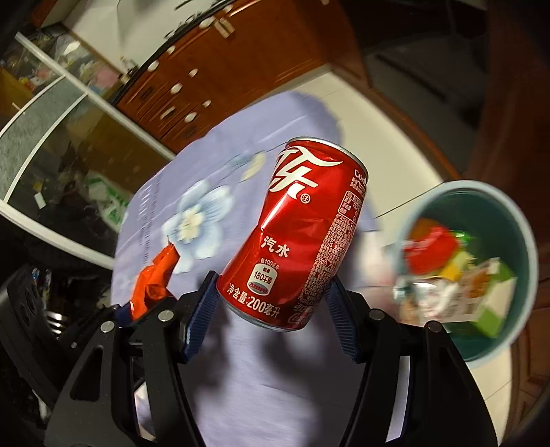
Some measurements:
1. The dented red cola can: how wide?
Around 4.5 cm.
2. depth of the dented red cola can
Around 8.8 cm.
